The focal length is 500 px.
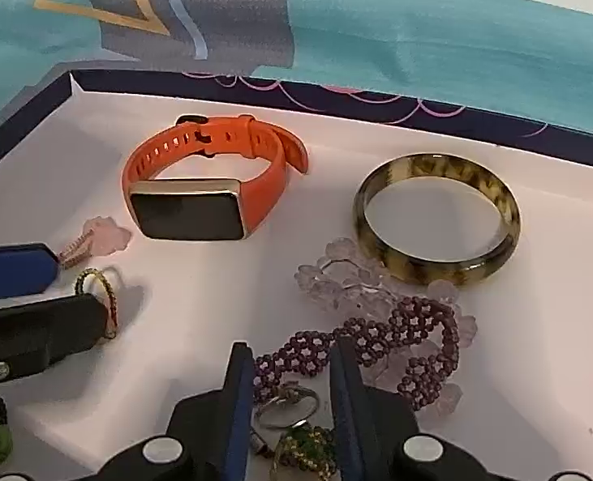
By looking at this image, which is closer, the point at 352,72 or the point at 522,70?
the point at 522,70

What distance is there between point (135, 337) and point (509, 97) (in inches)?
8.54

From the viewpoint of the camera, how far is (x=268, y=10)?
27.4 cm

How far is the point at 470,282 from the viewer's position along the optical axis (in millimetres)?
156

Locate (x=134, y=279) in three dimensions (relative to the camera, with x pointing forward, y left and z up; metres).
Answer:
(0.175, 0.059, -0.014)

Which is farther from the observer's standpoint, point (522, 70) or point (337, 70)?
point (337, 70)

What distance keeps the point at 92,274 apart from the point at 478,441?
0.447ft

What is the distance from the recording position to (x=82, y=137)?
0.783 feet

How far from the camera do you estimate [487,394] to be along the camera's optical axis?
13.2cm

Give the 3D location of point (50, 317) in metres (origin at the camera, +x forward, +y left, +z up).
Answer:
(0.129, 0.070, -0.022)

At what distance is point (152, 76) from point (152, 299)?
11.9cm

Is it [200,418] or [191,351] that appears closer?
[200,418]

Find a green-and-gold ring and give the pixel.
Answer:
(302, 465)

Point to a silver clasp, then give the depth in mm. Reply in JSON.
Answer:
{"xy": [282, 408], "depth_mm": 136}

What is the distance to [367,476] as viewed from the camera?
0.249 ft

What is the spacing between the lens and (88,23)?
0.341 meters

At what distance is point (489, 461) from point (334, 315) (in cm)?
6.5

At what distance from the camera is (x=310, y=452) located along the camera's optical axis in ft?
0.403

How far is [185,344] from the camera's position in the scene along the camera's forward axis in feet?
0.508

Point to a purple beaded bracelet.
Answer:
(367, 347)
